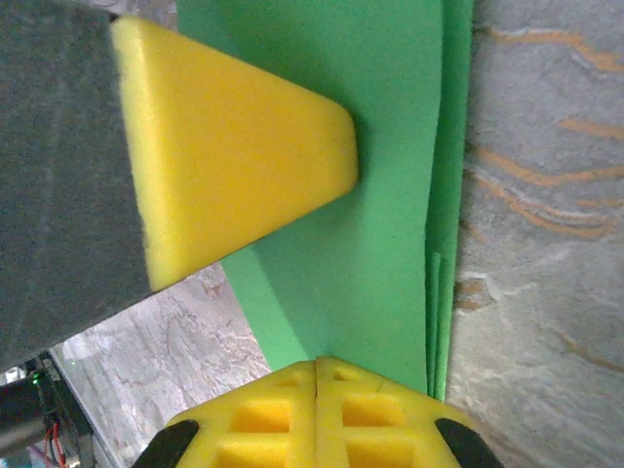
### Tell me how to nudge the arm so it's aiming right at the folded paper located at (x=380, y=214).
right 1.2 cm, up 4.4 cm

